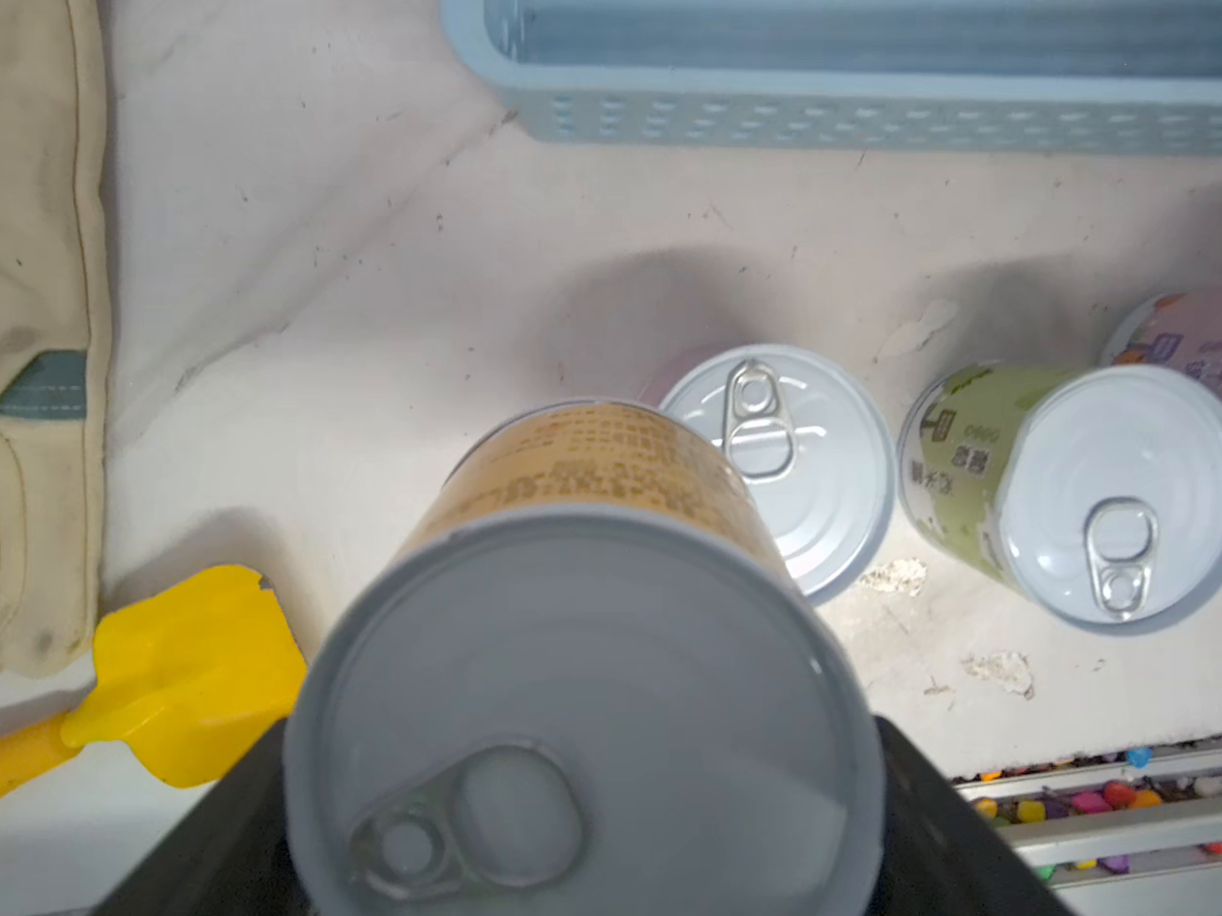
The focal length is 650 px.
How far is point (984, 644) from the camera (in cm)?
25.6
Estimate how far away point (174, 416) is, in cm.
24.7
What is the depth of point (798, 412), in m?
0.19
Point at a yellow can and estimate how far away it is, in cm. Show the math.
Location: (581, 698)
Opposite edges: (303, 687), (859, 687)
Size in pixels = 859 - 303 = 556 px
True size: about 6.8 cm
Depth = focal length * true size / size in pixels = 650 * 6.8 / 556 = 7.9 cm
